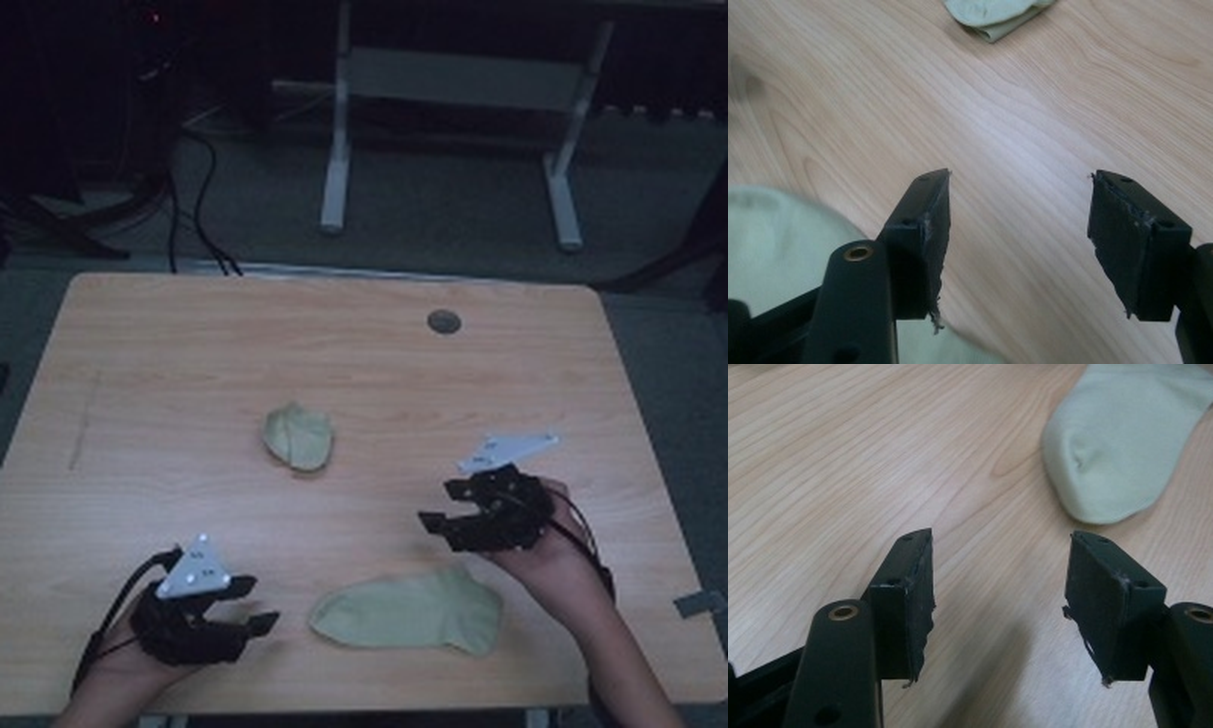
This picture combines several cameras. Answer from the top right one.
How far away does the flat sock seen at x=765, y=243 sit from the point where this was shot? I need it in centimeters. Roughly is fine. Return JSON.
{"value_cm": 18}
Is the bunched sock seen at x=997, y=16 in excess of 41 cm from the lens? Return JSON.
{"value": false}
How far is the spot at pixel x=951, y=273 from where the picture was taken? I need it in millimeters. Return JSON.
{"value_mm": 166}
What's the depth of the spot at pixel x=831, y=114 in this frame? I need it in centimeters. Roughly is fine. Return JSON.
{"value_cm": 22}
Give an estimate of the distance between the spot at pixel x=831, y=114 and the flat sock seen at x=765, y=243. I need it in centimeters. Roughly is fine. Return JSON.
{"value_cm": 9}
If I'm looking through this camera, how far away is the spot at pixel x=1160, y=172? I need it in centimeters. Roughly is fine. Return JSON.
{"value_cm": 18}
